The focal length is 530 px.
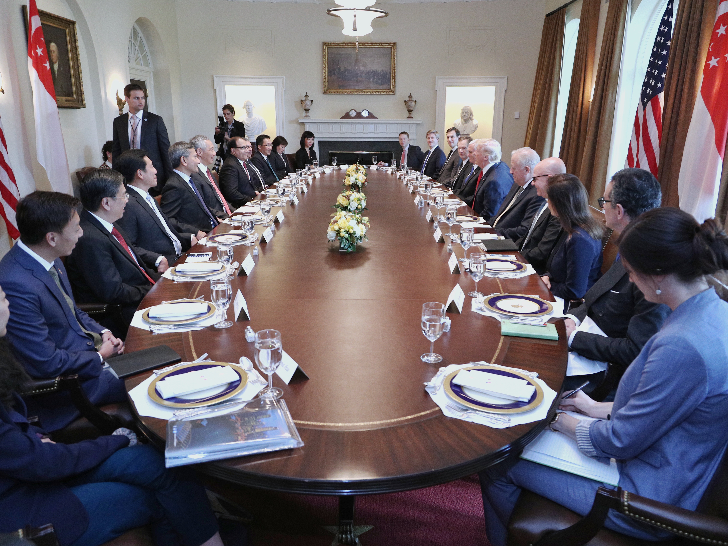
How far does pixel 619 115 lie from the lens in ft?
22.2

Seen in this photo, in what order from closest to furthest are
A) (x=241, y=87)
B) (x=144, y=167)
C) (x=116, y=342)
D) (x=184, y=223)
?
(x=116, y=342), (x=144, y=167), (x=184, y=223), (x=241, y=87)

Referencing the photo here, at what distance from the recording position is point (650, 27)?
6.49m

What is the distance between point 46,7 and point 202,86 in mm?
4615

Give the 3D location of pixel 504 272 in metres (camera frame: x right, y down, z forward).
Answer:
(0.67, 0.00, 2.50)

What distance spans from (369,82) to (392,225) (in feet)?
24.9

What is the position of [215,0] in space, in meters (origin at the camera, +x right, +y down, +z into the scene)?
(-2.79, -5.12, 9.89)

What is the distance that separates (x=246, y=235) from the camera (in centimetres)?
322

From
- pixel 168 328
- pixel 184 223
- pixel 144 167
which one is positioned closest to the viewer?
pixel 168 328

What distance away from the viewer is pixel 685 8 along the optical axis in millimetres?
5162

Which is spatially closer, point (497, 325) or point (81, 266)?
point (497, 325)

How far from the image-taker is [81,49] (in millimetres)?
6552

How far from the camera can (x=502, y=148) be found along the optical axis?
35.1 feet

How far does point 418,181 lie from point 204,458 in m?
5.45

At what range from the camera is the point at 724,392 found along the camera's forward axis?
3.95 feet

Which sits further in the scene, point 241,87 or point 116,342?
point 241,87

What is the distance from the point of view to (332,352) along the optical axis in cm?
165

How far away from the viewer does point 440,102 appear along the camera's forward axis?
10.4 m

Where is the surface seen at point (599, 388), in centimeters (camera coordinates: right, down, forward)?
(85, 42, 191)

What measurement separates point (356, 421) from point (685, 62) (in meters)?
5.61

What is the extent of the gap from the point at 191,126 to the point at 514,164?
26.9 feet

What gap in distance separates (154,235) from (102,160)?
4329 millimetres

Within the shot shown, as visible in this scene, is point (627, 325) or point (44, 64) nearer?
point (627, 325)
